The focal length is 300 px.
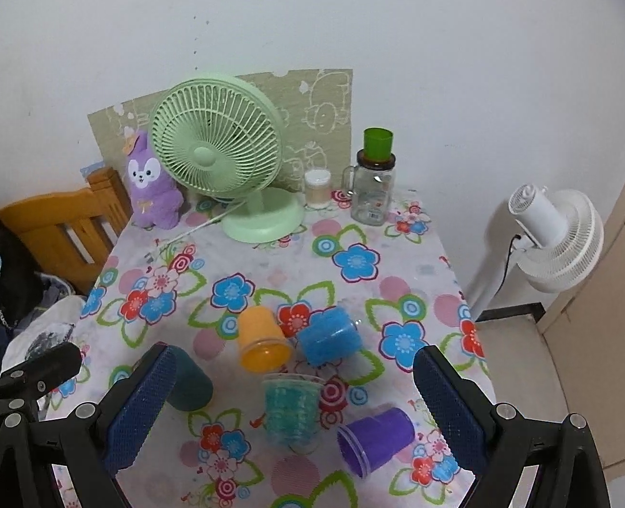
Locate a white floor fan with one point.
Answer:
[556, 239]

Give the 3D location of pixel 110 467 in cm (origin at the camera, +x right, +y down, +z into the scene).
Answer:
(-5.3, 5.7, 4.9)

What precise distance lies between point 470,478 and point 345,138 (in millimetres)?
654

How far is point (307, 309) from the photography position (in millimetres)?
457

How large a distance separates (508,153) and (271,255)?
0.657m

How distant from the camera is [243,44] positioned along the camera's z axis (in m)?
0.448

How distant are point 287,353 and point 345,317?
93 millimetres

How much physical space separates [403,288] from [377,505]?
0.339m

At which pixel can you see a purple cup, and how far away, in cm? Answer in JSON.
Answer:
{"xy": [377, 441], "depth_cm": 25.8}

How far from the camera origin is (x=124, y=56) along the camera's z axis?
0.417 m

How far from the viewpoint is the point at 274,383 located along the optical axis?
30.8 cm

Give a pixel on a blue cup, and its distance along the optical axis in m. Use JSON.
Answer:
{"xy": [328, 336], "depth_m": 0.358}

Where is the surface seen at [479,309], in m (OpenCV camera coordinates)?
(0.527, 0.169, 0.811)

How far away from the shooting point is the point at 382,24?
1.403ft

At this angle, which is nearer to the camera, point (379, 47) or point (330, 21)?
point (330, 21)

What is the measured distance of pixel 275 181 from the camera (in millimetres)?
675

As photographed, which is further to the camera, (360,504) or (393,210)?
(393,210)

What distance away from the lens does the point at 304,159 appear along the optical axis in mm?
640

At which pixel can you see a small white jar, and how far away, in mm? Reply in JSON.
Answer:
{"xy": [317, 187], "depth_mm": 599}

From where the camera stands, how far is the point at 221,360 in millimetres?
395

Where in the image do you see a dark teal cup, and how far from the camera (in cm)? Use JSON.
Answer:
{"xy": [190, 384], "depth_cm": 30.3}

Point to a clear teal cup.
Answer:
(291, 412)

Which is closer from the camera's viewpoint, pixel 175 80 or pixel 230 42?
pixel 230 42
